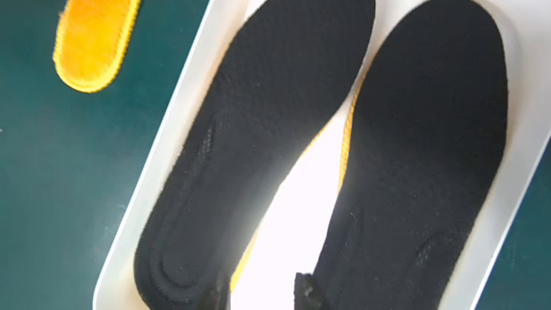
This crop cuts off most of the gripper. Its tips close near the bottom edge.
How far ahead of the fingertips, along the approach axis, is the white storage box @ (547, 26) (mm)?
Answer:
117 mm
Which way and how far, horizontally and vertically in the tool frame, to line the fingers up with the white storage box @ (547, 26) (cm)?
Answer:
15.4 cm right and 4.6 cm up
